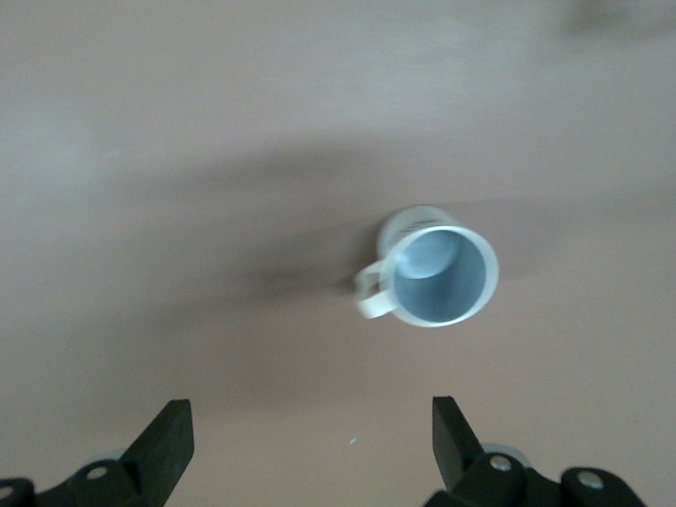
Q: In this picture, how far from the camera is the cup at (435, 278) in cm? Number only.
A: 40.1
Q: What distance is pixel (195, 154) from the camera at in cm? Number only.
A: 38.4
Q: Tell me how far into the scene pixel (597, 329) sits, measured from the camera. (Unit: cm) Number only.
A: 42.5
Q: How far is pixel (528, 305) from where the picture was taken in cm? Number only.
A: 42.1
